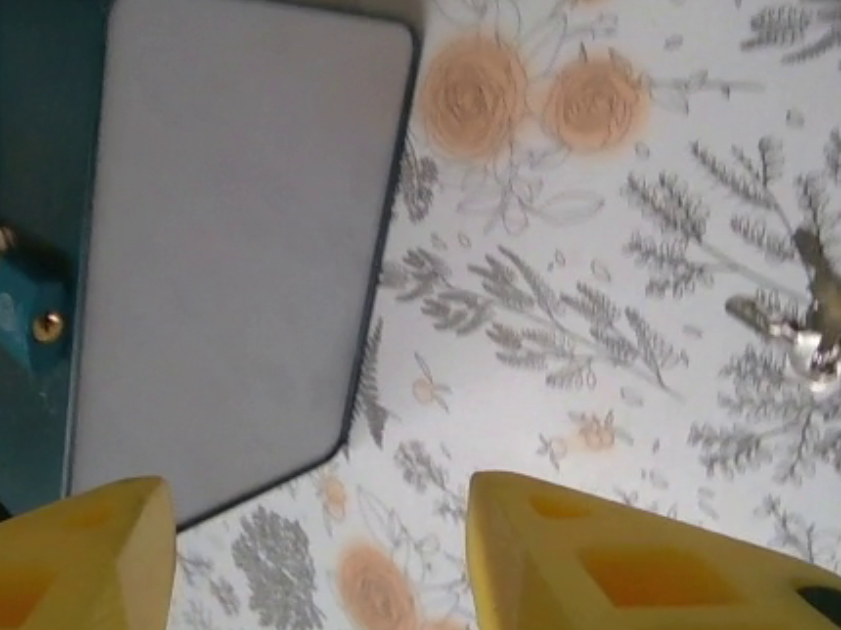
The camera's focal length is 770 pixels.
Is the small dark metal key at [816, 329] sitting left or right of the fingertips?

right

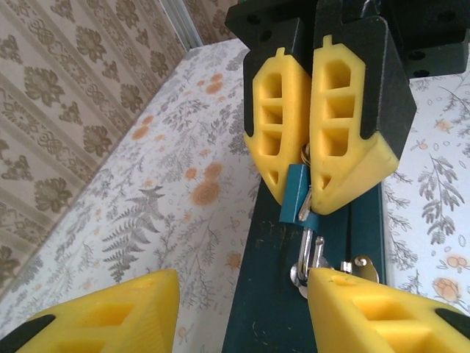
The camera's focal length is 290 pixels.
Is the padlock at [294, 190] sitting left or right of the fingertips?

right

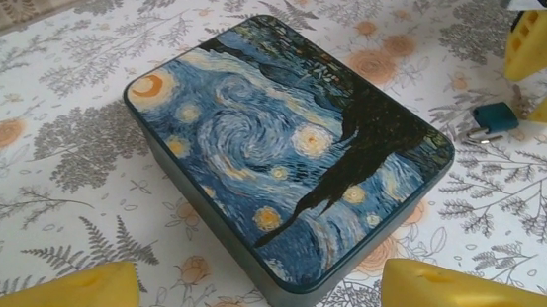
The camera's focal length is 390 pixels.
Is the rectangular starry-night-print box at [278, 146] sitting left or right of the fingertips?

right

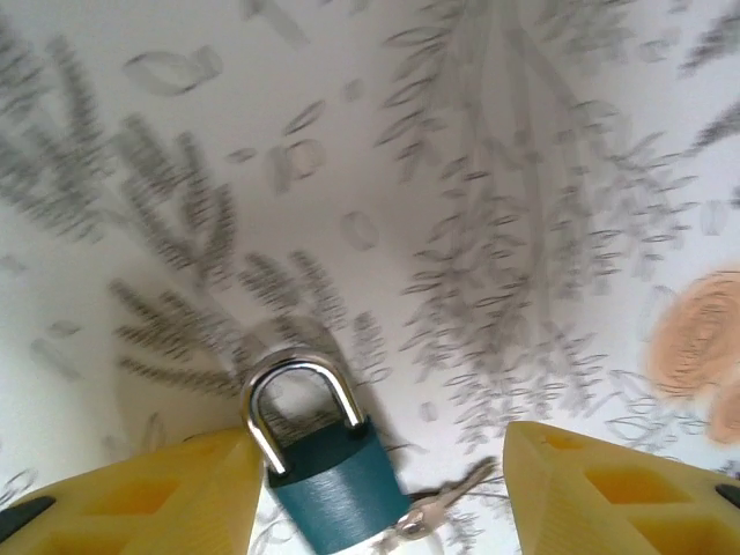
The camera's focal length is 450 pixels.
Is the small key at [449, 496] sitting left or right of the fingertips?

right

